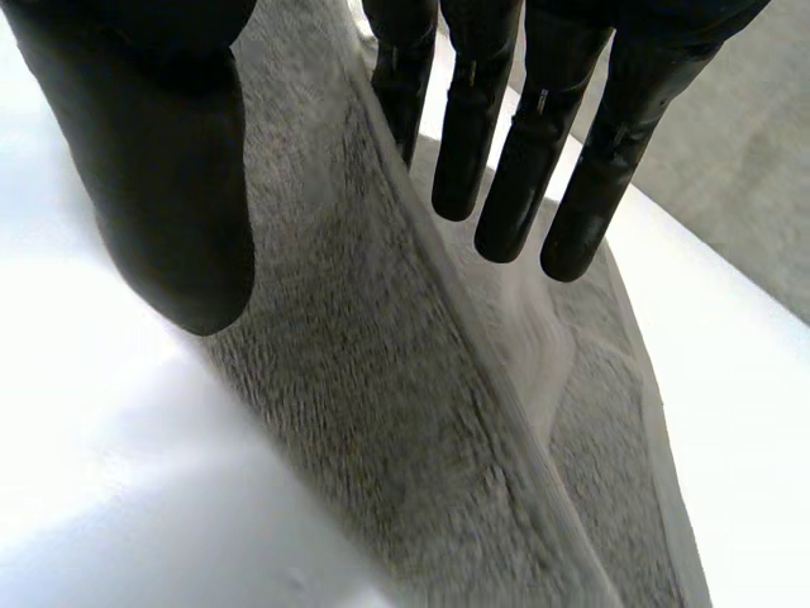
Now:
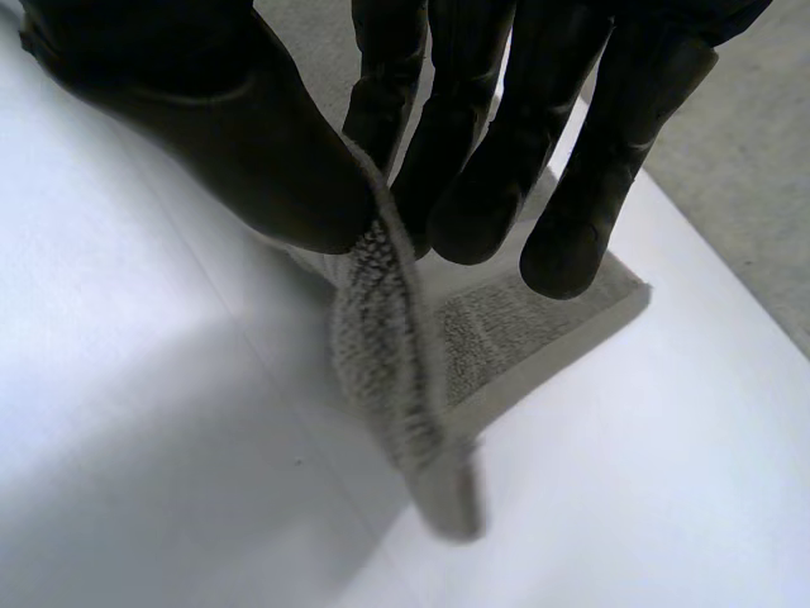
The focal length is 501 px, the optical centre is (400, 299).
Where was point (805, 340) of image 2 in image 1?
out of view
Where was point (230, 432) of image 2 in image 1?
out of view
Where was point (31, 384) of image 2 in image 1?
out of view
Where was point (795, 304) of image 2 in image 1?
out of view
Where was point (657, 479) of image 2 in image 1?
out of view
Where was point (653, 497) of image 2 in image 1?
out of view
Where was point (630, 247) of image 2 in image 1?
out of view
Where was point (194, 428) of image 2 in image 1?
out of view
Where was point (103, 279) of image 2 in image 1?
out of view
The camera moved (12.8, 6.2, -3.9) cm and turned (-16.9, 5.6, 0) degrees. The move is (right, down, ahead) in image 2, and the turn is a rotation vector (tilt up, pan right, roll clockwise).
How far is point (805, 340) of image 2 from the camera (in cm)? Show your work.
Match in image 1: out of view, so can't triangulate
Depth by eye ≈ 53.9 cm
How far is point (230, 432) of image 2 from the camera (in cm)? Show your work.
Match in image 1: out of view, so can't triangulate
Depth by eye ≈ 19.0 cm
